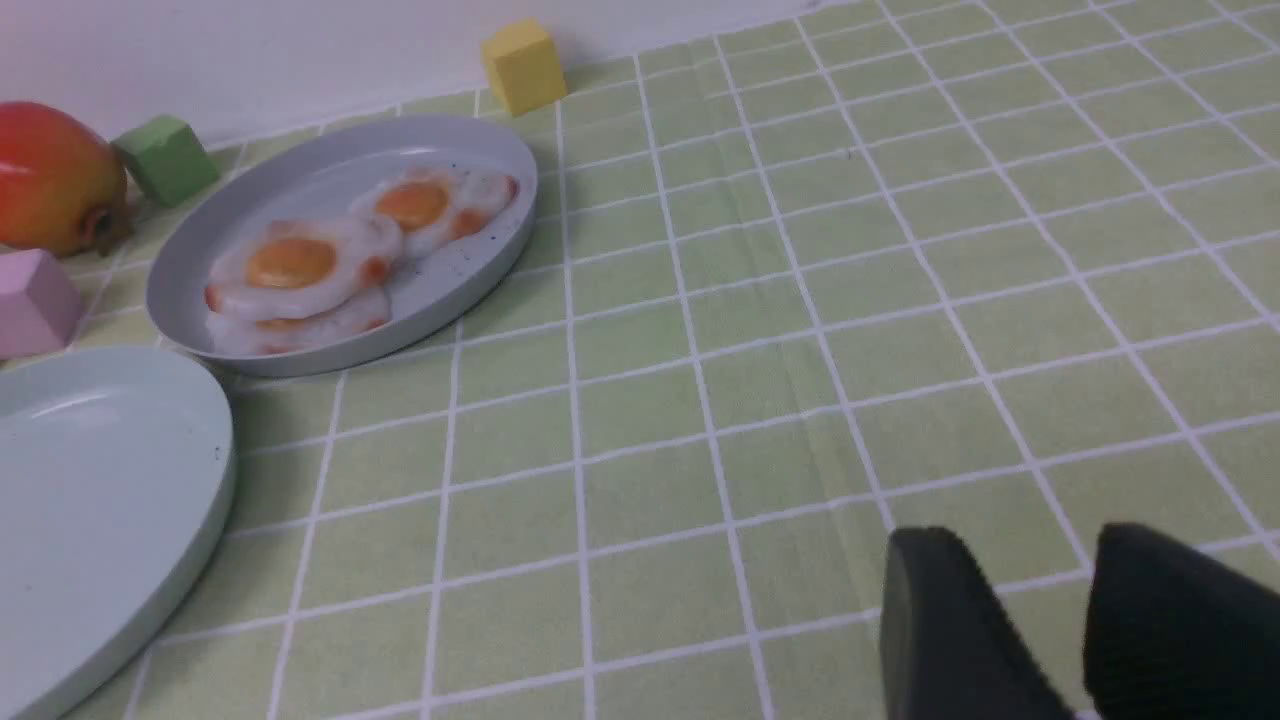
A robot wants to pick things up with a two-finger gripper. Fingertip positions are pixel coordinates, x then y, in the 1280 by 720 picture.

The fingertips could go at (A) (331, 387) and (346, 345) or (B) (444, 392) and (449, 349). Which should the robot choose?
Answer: A

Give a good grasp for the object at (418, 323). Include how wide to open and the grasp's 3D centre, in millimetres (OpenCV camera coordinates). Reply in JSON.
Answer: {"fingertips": [[302, 417], [401, 309]], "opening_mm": 65, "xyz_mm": [-126, -6, 377]}

